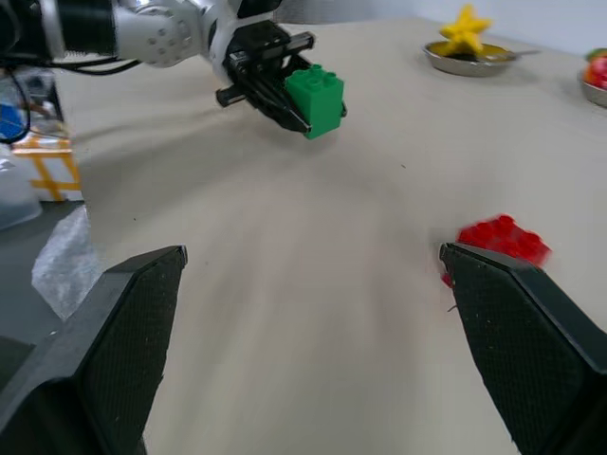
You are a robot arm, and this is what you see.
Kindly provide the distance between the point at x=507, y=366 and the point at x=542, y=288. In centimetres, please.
1.7 centimeters

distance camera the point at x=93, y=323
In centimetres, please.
6.2 centimeters

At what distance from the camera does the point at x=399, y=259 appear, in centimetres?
23.6 centimeters

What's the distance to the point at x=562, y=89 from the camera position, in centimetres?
49.1 centimeters

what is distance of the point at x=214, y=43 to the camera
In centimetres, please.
32.0 centimeters

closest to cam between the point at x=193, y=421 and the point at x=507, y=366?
The point at x=507, y=366

